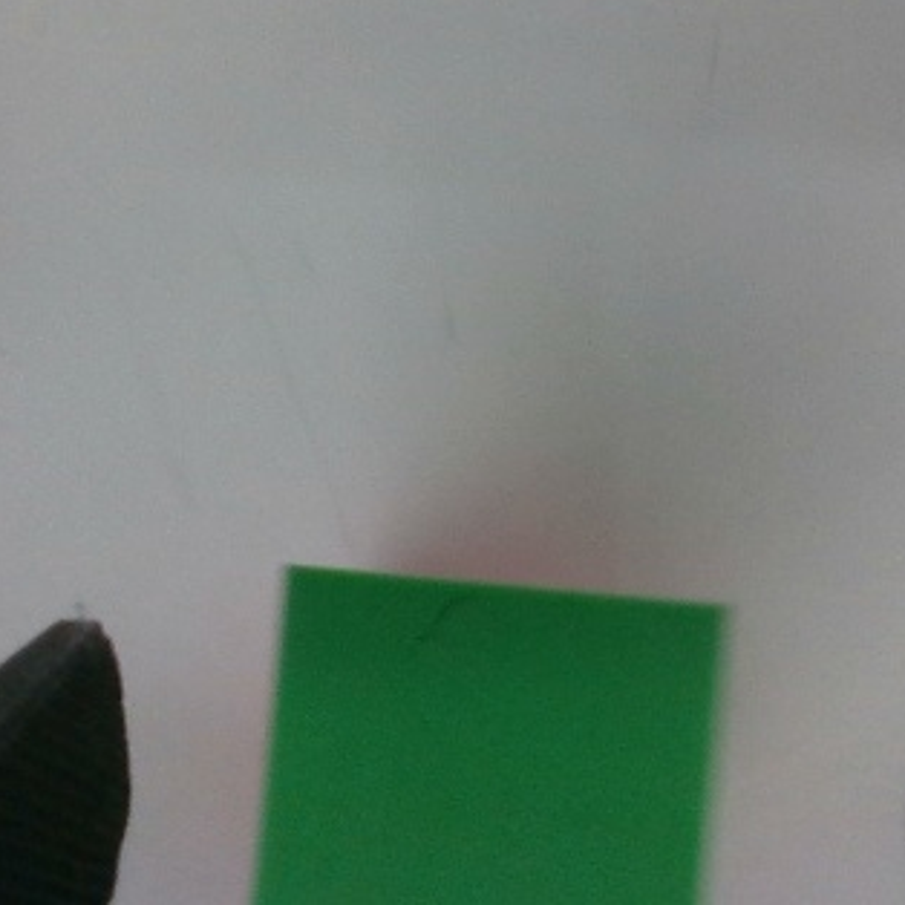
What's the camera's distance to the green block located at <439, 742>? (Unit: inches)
about 5.0 inches
